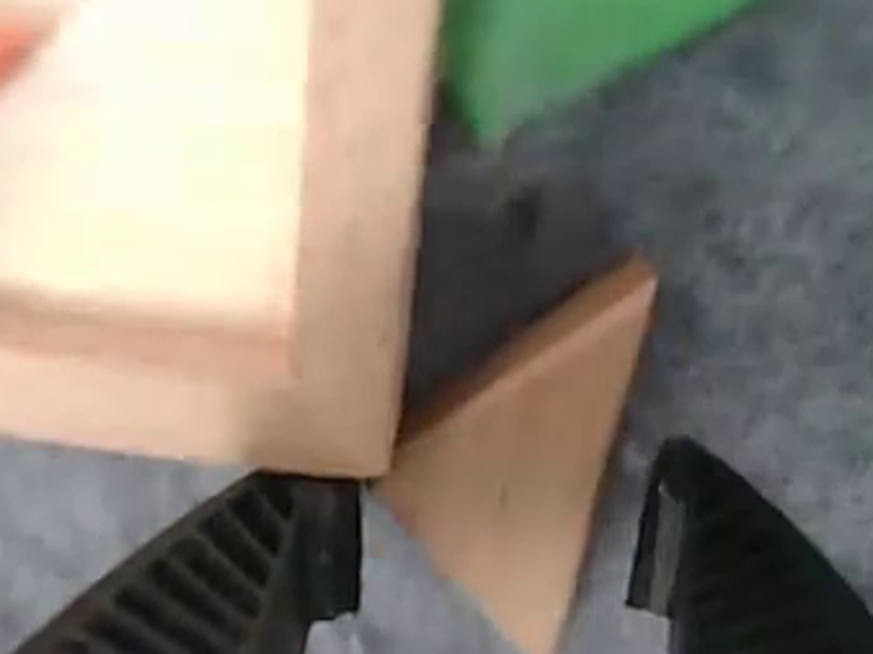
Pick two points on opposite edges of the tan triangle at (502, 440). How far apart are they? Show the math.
Real size ≈ 2.0 cm
Edges: (413, 416), (605, 468)
Size in pixels = √((605 - 413)² + (468 - 416)²) = 199 px
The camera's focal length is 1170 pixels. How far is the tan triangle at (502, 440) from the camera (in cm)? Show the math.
Depth = focal length · real size / size in pixels = 1170 · 2.0 / 199 = 11.8 cm
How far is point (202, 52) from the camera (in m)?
0.106
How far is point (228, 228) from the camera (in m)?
0.113
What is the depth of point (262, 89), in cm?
10.8
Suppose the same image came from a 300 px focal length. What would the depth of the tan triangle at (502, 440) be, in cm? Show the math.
Depth = focal length · real size / size in pixels = 300 · 2.0 / 199 = 3.0 cm
